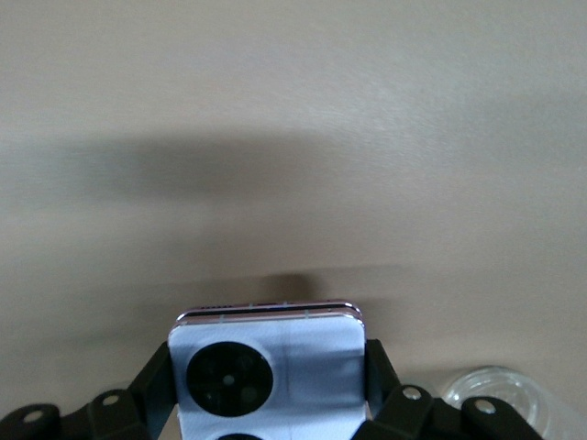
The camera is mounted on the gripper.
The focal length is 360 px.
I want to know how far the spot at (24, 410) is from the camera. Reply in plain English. Looks like 3.9 inches.
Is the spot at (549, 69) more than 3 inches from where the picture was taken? Yes
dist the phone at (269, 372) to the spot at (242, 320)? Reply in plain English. Looks like 0.9 inches.
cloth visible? No
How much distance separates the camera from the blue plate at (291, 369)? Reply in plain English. There isn't a blue plate in this view.
